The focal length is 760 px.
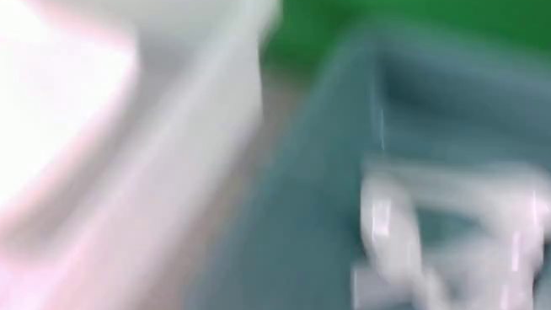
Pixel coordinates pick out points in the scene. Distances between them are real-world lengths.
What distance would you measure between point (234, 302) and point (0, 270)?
0.772 feet

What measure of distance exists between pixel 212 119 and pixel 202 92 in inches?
1.57

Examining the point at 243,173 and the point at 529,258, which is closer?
the point at 529,258

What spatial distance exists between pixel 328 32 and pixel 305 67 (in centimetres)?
6.1

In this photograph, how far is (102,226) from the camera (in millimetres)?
483

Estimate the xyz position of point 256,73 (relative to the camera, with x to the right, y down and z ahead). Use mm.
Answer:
(-15, -65, 614)

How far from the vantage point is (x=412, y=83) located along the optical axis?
1.934 feet

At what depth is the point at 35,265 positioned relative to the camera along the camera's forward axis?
644 millimetres

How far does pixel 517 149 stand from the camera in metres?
0.59

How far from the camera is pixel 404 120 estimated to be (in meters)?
0.62

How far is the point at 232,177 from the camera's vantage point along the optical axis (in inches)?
24.98

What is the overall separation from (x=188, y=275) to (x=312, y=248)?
0.324ft

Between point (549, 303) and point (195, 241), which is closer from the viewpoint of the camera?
point (549, 303)

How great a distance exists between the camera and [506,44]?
0.54 metres

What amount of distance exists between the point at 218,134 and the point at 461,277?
0.696 feet

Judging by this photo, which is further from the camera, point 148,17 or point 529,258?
point 148,17

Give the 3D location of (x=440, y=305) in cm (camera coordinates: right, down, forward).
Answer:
(11.8, 10.8, 54.2)

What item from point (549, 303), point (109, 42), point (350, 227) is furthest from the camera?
point (109, 42)

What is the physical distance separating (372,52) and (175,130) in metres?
0.17

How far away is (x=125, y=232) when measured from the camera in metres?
0.52

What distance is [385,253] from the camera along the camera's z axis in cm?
56.2

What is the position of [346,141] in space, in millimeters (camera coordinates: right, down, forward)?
(55, -11, 585)

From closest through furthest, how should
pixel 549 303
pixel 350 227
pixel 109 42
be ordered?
pixel 549 303, pixel 350 227, pixel 109 42
